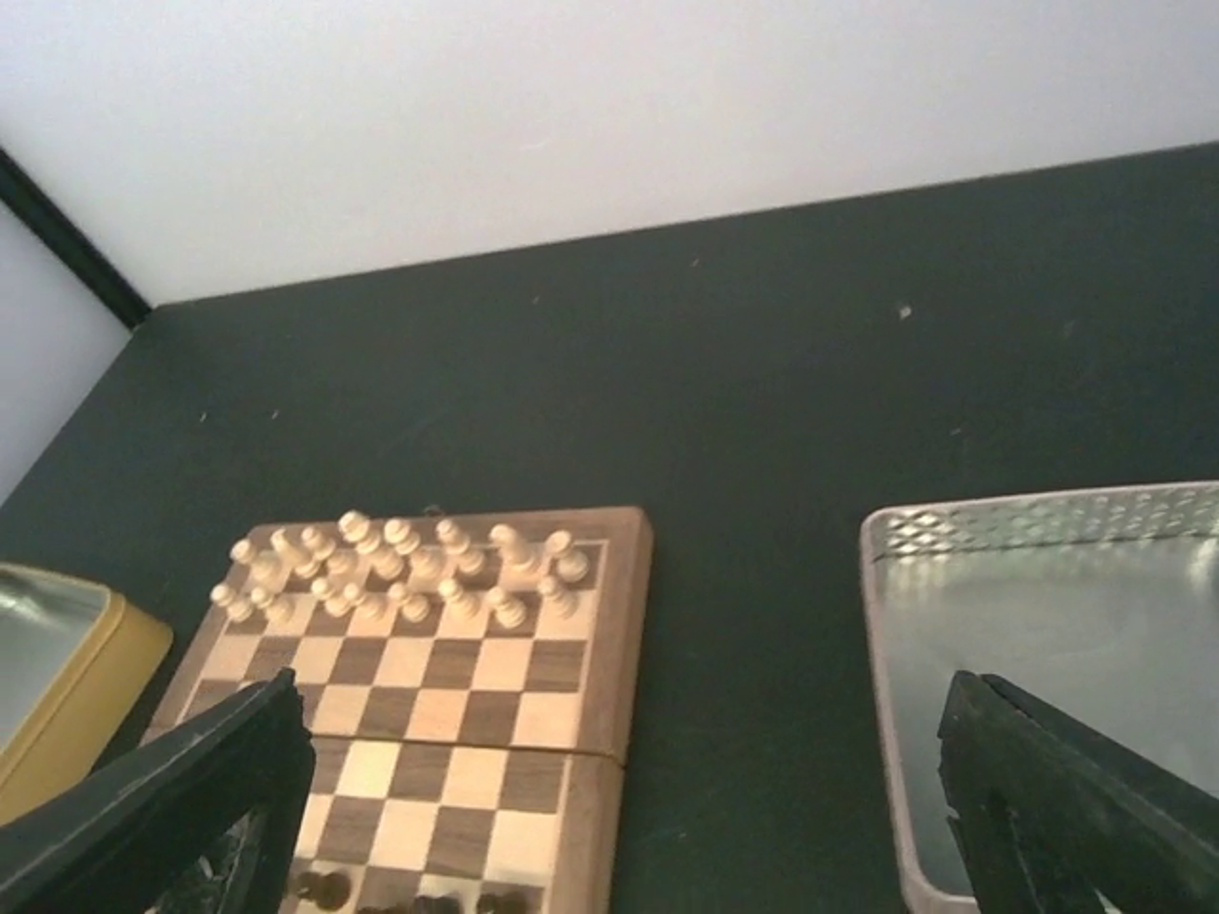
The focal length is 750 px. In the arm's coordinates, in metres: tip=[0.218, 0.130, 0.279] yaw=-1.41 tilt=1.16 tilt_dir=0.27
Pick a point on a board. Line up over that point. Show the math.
Board: pixel (471, 732)
Going straight down, the gripper lands: below the picture
Gap right in the picture ≈ -0.145 m
Gap up in the picture ≈ 0.100 m
Picture right, in the arm's axes = (cos(yaw), sin(yaw)) = (cos(-1.41), sin(-1.41)) = (0.160, -0.987)
Picture up, in the arm's axes = (-sin(yaw), cos(yaw)) = (0.987, 0.160)
Move = gap right × picture right + gap up × picture up = -0.145 × (0.160, -0.987) + 0.100 × (0.987, 0.160) = (0.076, 0.159) m
Goal = tip + move = (0.218, 0.130) + (0.076, 0.159) = (0.294, 0.289) m
Length of the move = √(0.076² + 0.159²) = 0.176 m
Lined up to begin with (within 0.02 m)? 0.176 ≥ 0.02, so no
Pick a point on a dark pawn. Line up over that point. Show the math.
Dark pawn: pixel (332, 884)
Going straight down, the gripper lands: below the picture
Gap right in the picture ≈ -0.205 m
Gap up in the picture ≈ 0.032 m
Picture right, in the arm's axes = (cos(yaw), sin(yaw)) = (cos(-1.41), sin(-1.41)) = (0.160, -0.987)
Picture up, in the arm's axes = (-sin(yaw), cos(yaw)) = (0.987, 0.160)
Move = gap right × picture right + gap up × picture up = -0.205 × (0.160, -0.987) + 0.032 × (0.987, 0.160) = (-0.001, 0.207) m
Goal = tip + move = (0.218, 0.130) + (-0.001, 0.207) = (0.217, 0.337) m
Length of the move = √((-0.001)² + 0.207²) = 0.207 m
Lined up to begin with (within 0.02 m)? 0.207 ≥ 0.02, so no
